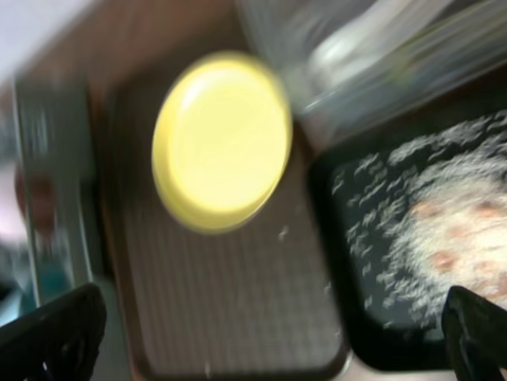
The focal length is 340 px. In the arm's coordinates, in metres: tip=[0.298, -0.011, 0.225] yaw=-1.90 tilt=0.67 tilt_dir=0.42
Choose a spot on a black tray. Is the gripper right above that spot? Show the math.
Black tray: pixel (393, 349)
Where the gripper would land: (397, 240)
Error right in the image ≈ -0.003 m
Error up in the image ≈ -0.093 m
Image right, in the arm's axes = (cos(yaw), sin(yaw)) = (cos(-1.90), sin(-1.90)) = (-0.323, -0.946)
Image up, in the arm's axes = (-sin(yaw), cos(yaw)) = (0.946, -0.323)
Move = error right · image right + error up · image up = -0.003 · (-0.323, -0.946) + (-0.093) · (0.946, -0.323) = (-0.087, 0.033) m
Goal = tip + move = (0.298, -0.011) + (-0.087, 0.033) = (0.211, 0.022) m
Length of the move = √((-0.087)² + 0.033²) = 0.093 m
Lined up (within 0.02 m)? 0.093 ≥ 0.02, so no
